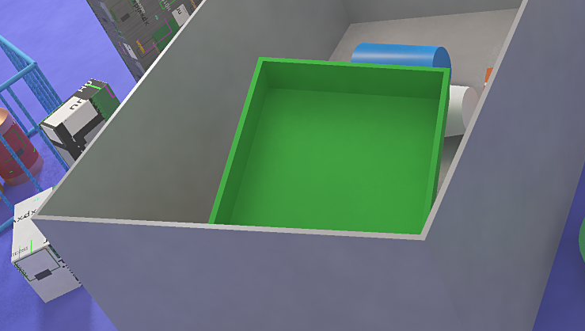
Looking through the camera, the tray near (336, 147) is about 958mm away.
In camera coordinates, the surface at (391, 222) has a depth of 893mm.
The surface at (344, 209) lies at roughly 909mm from the camera.
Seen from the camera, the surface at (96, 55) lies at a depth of 1600mm.
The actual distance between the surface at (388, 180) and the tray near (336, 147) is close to 69mm.
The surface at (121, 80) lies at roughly 1492mm from the camera.
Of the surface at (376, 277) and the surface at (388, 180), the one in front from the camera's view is the surface at (376, 277).
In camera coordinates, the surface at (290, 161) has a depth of 954mm.
